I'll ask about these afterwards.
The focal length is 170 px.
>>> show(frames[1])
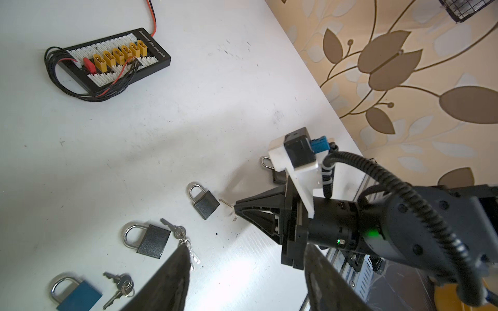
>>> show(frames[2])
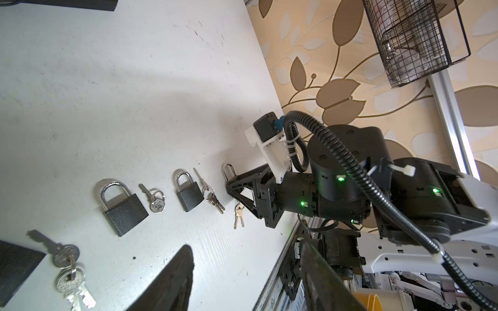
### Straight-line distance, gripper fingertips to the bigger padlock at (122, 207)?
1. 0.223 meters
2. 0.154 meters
2

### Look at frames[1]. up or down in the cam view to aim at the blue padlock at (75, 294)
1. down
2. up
1

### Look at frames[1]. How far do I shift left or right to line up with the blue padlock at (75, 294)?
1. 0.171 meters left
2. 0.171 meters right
1

